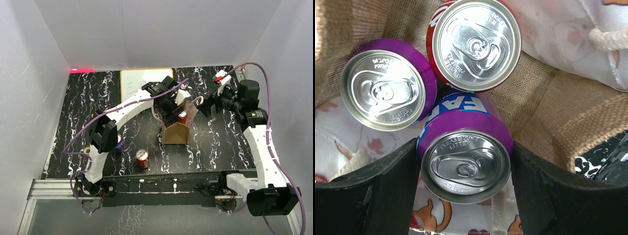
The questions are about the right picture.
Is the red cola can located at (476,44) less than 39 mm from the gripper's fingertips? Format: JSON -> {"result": false}
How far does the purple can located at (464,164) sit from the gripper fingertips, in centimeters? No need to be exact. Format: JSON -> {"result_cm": 4}
